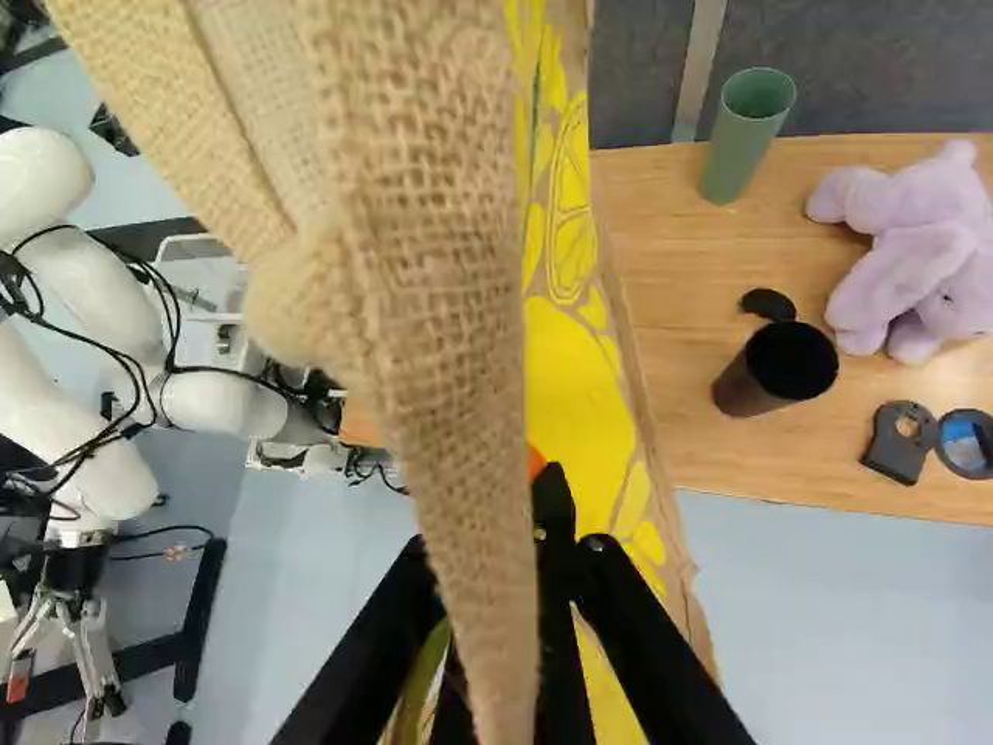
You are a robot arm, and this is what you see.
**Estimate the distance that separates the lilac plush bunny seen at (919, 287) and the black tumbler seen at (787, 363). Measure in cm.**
15.0 cm.

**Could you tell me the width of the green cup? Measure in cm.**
8.0 cm.

